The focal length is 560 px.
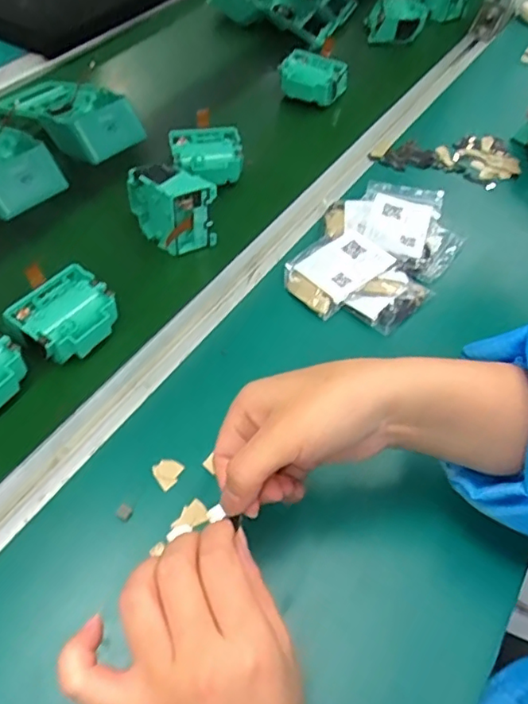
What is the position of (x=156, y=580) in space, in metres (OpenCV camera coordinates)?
(-0.049, 0.104, 0.256)

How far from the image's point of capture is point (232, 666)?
245 mm

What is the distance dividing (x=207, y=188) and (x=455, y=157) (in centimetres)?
33.7

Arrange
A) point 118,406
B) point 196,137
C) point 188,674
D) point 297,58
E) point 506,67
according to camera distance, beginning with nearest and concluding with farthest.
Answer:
1. point 188,674
2. point 118,406
3. point 196,137
4. point 297,58
5. point 506,67

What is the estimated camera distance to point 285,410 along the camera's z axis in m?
0.309

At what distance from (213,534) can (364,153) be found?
52.2cm

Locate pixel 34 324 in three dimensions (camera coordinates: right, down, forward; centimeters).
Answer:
(-18.1, -2.2, 44.4)

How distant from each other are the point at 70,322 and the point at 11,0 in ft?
2.093

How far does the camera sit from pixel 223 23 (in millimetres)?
837

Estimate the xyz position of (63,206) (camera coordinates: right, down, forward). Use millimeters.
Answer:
(-213, -155, 598)

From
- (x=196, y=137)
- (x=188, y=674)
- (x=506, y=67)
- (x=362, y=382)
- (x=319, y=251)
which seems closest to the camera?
(x=188, y=674)

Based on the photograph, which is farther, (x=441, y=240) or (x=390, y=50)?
(x=390, y=50)

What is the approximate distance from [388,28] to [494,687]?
32.18 inches

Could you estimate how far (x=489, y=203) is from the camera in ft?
2.152

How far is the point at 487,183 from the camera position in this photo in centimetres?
64.6

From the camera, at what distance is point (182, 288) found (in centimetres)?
57.4

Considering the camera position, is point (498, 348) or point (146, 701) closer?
point (146, 701)

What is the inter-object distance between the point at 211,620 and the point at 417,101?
26.99 inches

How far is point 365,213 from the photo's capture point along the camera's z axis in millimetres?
586

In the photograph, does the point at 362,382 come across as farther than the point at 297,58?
No

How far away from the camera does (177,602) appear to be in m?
0.252

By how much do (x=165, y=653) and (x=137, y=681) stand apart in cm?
1.6

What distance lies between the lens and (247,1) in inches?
31.90
